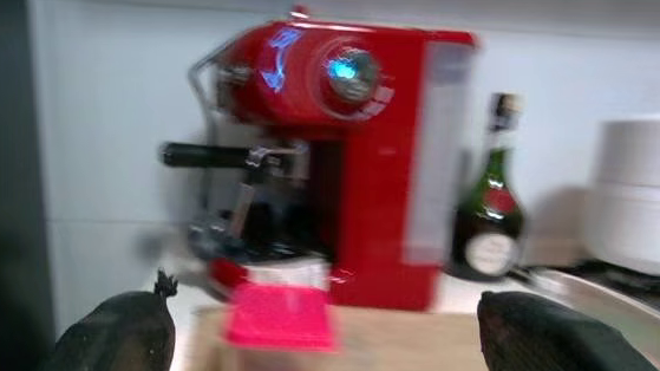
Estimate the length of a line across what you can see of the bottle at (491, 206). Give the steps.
Real span: about 23.1 cm
Endpoints: (480, 279), (509, 95)
Span in the image = sqrt((509 - 480)^2 + (279 - 95)^2) = 186 px
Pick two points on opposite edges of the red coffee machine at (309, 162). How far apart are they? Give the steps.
Real span: about 22.8 cm
Endpoints: (297, 262), (328, 21)
Span in the image = sqrt((328 - 297)^2 + (262 - 21)^2) = 243 px
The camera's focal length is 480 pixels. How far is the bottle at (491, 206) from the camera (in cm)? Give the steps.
Distance = focal length * real span / span in the image = 480 * 23.1 / 186 = 59.6 cm
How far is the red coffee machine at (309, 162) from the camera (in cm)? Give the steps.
Distance = focal length * real span / span in the image = 480 * 22.8 / 243 = 45.0 cm
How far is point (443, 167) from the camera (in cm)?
47.8
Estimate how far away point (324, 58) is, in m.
0.426
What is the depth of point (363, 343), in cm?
41.4
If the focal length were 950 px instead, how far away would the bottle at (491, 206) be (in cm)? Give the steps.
Distance = focal length * real span / span in the image = 950 * 23.1 / 186 = 118.0 cm
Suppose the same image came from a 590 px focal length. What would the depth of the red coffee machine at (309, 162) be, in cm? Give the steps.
Distance = focal length * real span / span in the image = 590 * 22.8 / 243 = 55.4 cm
